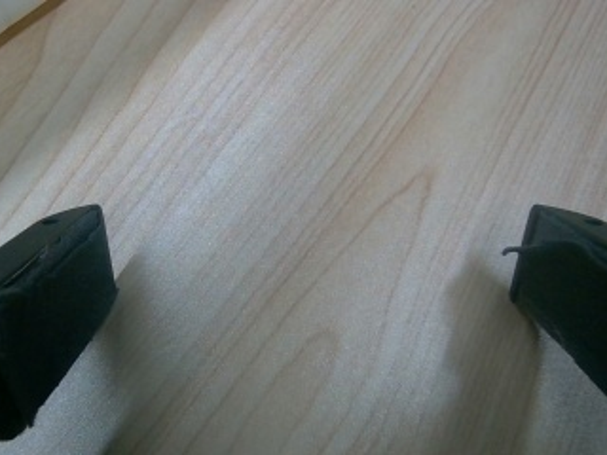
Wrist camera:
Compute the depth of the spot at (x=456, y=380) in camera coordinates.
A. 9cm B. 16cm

A

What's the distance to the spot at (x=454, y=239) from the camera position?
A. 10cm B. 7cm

A

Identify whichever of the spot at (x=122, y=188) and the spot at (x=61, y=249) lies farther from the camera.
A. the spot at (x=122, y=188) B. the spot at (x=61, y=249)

A

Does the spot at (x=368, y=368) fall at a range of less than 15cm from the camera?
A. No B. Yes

B

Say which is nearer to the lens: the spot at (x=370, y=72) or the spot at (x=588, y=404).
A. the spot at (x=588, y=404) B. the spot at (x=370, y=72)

A

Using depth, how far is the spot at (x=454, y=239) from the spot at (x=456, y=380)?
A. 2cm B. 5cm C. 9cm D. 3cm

D

